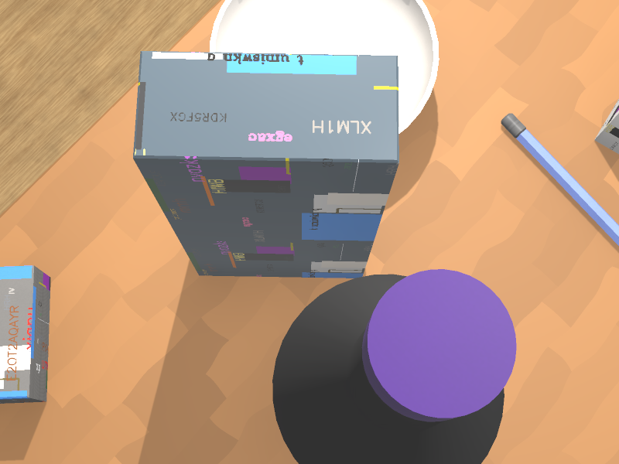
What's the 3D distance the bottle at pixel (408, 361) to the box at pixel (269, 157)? About 0.135 m
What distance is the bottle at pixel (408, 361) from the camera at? About 0.176 m
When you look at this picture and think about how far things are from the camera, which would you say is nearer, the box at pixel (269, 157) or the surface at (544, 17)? The box at pixel (269, 157)
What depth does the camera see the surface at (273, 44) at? About 0.516 m
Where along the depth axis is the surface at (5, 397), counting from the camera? About 0.437 m
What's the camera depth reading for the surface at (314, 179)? About 0.316 m
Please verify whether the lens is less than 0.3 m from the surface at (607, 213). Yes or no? No
